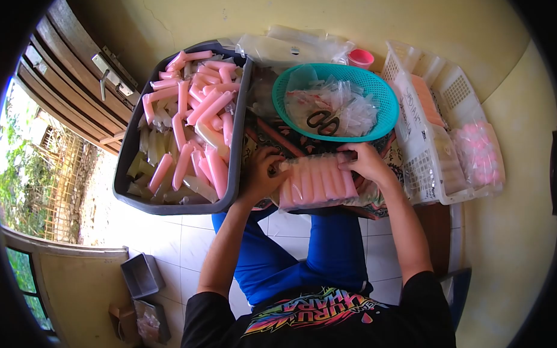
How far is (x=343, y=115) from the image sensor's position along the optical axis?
44.5 cm

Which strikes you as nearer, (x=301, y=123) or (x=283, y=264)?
(x=301, y=123)

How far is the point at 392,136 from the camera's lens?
0.46 m

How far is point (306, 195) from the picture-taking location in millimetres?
420

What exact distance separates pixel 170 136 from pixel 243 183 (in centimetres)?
24.4

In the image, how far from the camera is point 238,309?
974 millimetres

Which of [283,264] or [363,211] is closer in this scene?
[363,211]

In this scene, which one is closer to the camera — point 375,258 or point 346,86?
point 346,86

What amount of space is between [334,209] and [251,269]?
12.54 inches

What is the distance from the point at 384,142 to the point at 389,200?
19.3 centimetres

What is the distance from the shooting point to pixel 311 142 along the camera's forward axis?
47.9 centimetres

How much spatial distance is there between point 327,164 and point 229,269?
0.34m

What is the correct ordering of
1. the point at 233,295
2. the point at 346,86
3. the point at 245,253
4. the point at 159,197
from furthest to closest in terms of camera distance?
the point at 233,295 > the point at 245,253 > the point at 346,86 > the point at 159,197

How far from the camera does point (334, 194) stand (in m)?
0.42

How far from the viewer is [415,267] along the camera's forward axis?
0.922 ft

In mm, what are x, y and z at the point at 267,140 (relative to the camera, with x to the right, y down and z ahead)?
(-30, -88, 490)

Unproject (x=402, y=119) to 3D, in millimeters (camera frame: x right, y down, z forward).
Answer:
(330, -146, 401)

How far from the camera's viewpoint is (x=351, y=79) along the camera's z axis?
0.46m

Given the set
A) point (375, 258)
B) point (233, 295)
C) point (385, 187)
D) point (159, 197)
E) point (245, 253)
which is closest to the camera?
point (385, 187)

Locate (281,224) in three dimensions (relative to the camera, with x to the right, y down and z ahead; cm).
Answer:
(1.6, 30.5, 109.7)

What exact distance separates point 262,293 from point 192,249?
0.97m

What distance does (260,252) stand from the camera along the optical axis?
0.56 metres

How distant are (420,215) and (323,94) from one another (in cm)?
73.0
